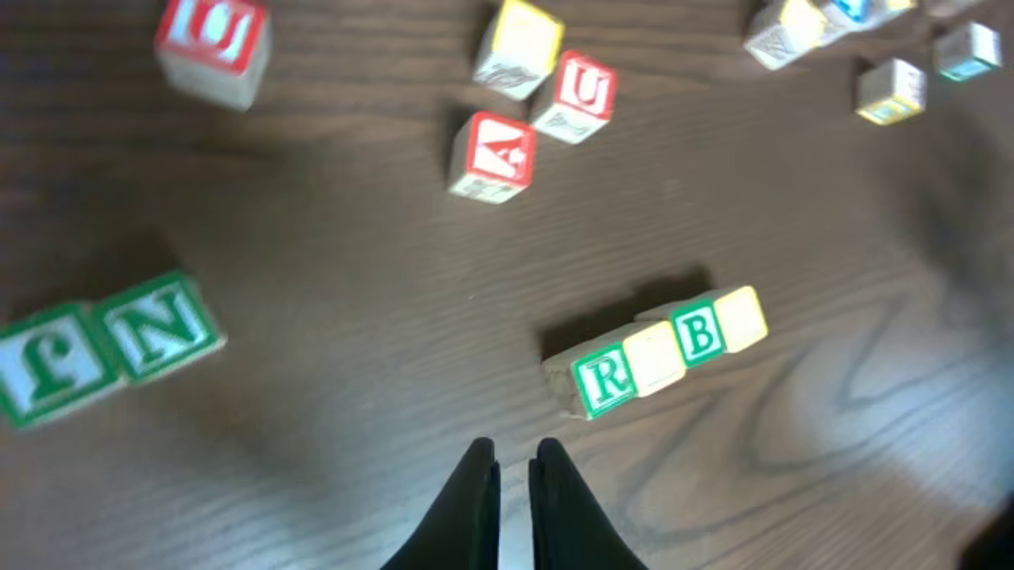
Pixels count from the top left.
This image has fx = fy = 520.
Which statement about distance from the camera is false: the green-faced cube at <156, 322> is nearer or the shell-printed wooden cube at <892, 86> is nearer?
The shell-printed wooden cube is nearer
Would a small pan to the right move the shell-printed wooden cube at <892, 86> closer to the edge of the picture?
No
If the green-faced cube at <156, 322> and the shell-printed wooden cube at <892, 86> swapped places, would the green-faced cube at <156, 322> end up farther from the camera than it is now?
Yes
If one person said the pale cube at <572, 110> is left of the green-faced cube at <156, 322> and another said the green-faced cube at <156, 322> is left of the pale cube at <572, 110>, which claim would be right, the second claim or the first claim?
The second claim
If this photo were cropped to just its left half, would most of the shell-printed wooden cube at <892, 86> survive the crop?
No
If you stuck a marker halfway between the green-faced cube at <156, 322> and the pale cube at <572, 110>, which side of the marker would the pale cube at <572, 110> be on, left or right?
Right
